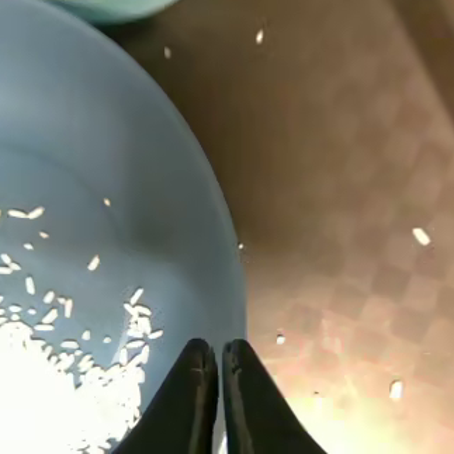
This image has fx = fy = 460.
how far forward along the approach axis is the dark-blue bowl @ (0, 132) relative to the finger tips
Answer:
10.0 cm
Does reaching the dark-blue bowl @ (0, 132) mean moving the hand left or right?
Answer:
Left
